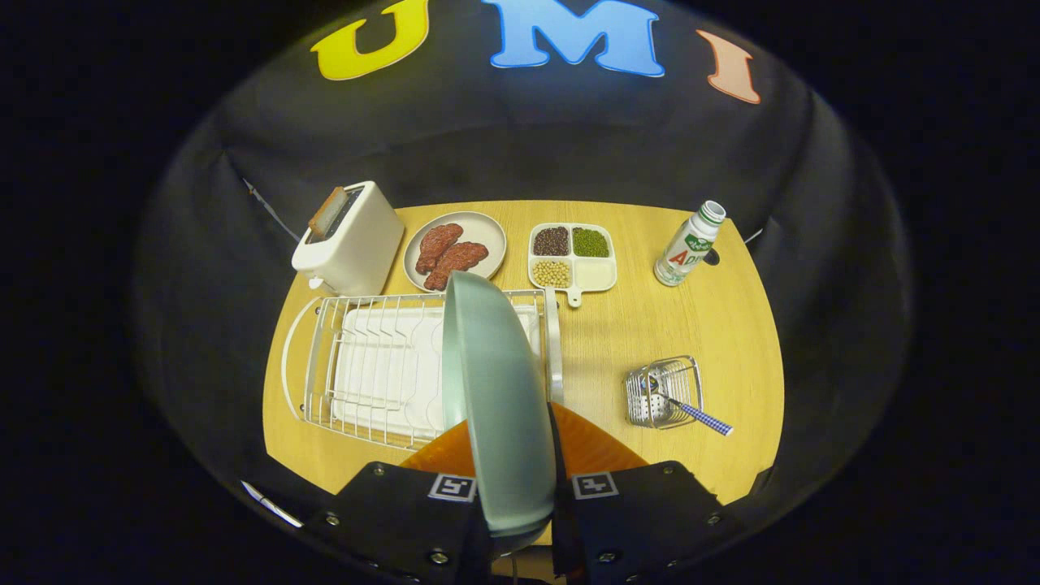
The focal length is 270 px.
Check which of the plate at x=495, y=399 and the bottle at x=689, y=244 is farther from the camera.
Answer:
The bottle.
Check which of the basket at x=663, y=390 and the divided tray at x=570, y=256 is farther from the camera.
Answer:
The divided tray.
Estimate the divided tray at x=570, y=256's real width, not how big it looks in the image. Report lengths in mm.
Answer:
Around 161 millimeters.
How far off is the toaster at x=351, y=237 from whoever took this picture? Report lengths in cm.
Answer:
Around 34.4 centimeters.
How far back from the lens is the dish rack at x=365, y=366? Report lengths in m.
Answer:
Around 0.382 meters.
